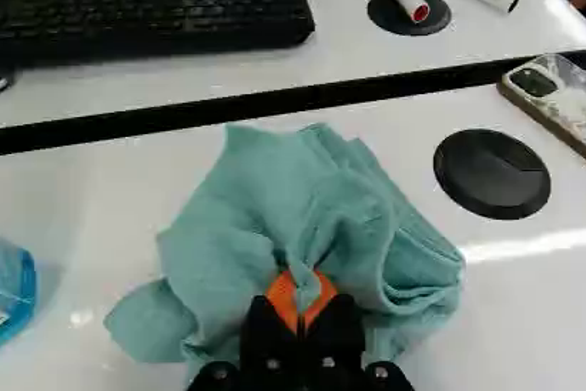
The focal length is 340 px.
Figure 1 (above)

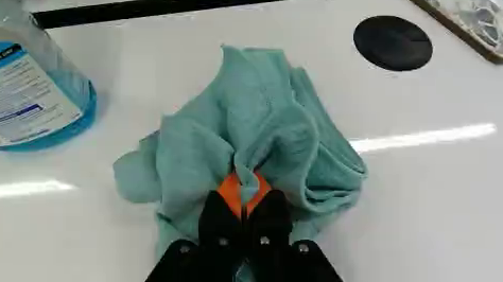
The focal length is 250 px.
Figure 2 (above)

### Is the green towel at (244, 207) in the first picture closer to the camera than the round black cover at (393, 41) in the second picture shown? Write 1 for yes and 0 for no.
1

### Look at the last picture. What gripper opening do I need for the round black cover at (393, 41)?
9.1 centimeters

